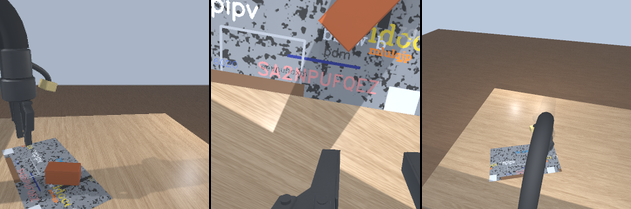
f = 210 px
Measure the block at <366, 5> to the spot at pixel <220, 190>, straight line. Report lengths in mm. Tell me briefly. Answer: Close to 350 mm.
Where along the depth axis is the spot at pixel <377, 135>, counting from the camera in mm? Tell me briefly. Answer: Roughly 298 mm from the viewpoint.
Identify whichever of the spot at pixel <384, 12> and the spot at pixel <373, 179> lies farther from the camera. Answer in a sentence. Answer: The spot at pixel <373, 179> sits farther back.
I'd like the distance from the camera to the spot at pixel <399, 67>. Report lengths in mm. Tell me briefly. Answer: About 263 mm from the camera.
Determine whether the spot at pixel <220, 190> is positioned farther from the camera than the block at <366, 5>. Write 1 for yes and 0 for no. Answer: 1
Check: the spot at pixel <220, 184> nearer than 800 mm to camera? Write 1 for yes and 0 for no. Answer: 1
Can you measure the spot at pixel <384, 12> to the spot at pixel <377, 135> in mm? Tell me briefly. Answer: Approximately 168 mm.
